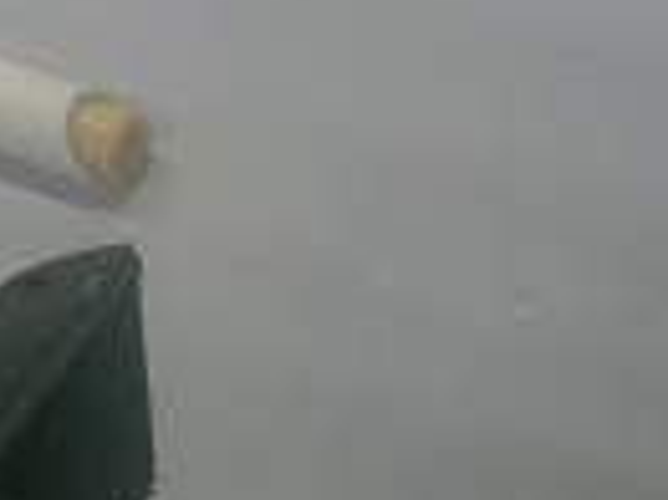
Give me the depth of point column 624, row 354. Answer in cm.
13.7 cm.
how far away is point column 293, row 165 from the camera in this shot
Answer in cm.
15.8 cm.
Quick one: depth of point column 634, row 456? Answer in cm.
13.1 cm.
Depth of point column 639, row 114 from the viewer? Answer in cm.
15.5 cm.
